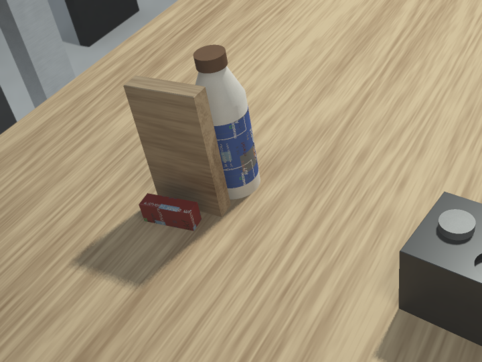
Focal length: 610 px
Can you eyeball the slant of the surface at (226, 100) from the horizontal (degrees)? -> 66°
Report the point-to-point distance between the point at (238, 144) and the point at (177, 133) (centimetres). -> 6.4 centimetres
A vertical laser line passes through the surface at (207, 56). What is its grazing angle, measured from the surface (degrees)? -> 90°
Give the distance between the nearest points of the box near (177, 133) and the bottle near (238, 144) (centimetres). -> 0.7 centimetres
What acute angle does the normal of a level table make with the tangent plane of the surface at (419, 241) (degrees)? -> 90°
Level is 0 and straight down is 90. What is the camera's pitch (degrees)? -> 39°
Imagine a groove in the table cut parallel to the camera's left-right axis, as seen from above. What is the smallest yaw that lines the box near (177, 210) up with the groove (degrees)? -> 23°
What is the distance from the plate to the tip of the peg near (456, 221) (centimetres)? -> 0.7 centimetres
